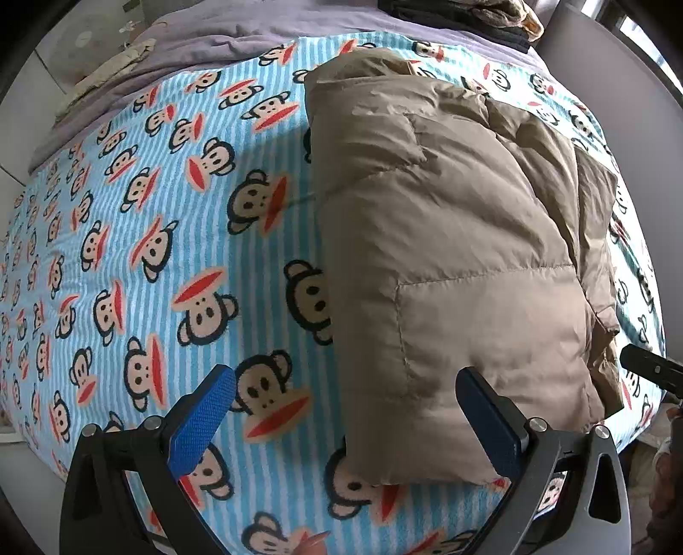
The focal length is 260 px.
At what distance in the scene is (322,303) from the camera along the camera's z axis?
23.5 cm

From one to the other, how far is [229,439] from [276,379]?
0.08 meters

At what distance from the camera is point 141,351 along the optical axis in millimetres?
219

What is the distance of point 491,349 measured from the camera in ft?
0.39

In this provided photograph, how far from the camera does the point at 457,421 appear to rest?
0.11 metres

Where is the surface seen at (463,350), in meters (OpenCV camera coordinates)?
(0.060, 0.030, 0.120)

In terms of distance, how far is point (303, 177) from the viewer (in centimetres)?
26.9

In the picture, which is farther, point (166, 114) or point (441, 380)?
point (166, 114)

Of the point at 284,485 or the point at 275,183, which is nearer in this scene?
the point at 284,485

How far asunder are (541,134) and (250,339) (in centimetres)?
30.5

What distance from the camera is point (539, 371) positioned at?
0.387 feet

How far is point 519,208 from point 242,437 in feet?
0.90

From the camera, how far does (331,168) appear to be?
158 millimetres

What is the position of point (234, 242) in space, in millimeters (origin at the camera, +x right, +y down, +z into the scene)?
(-113, -50, 252)

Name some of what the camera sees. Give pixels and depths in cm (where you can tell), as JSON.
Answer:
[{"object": "blue striped monkey-print blanket", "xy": [162, 238], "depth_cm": 25.6}, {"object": "purple sheet", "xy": [238, 39]}, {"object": "tan puffer jacket", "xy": [449, 238], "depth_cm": 12.6}]

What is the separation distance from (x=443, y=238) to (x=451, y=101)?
13.0cm

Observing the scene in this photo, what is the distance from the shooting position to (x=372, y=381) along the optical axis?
0.13 m

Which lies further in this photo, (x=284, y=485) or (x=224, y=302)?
(x=224, y=302)
